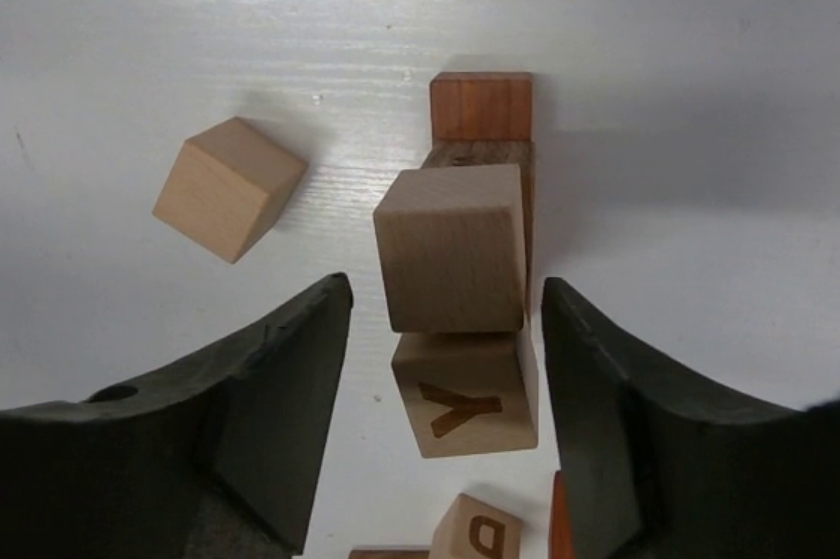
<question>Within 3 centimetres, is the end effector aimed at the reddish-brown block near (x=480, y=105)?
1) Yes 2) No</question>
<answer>1)</answer>
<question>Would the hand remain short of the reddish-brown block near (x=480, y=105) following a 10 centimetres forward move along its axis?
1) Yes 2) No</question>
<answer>2)</answer>
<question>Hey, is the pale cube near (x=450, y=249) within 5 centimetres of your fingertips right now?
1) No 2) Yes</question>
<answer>2)</answer>
